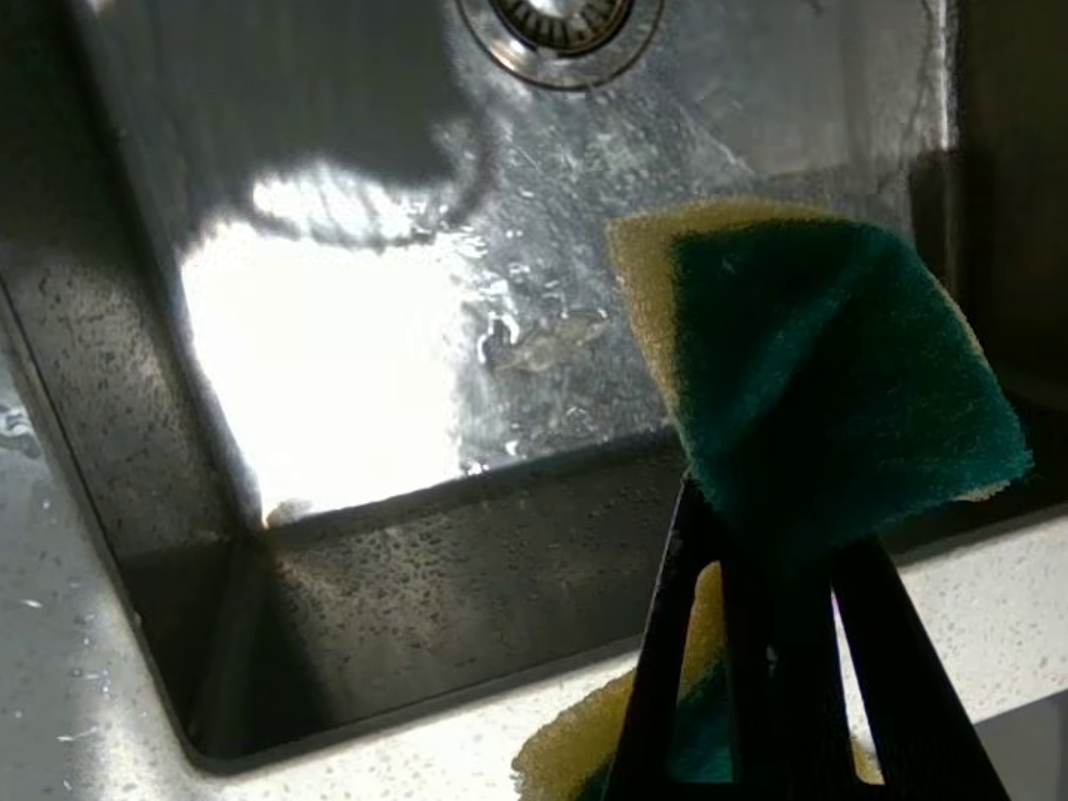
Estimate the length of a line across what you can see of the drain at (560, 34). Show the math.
Real size ≈ 9.7 cm
Endpoints: (474, 34), (651, 34)
Apparent size = 651 - 474 = 177 px
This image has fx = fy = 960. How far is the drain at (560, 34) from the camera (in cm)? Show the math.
Depth = focal length · real size / apparent size = 960 · 9.7 / 177 = 52.6 cm
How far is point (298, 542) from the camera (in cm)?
54.0
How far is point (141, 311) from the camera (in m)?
0.45
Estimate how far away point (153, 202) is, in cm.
46.8
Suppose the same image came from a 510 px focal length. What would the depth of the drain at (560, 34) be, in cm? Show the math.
Depth = focal length · real size / apparent size = 510 · 9.7 / 177 = 27.9 cm
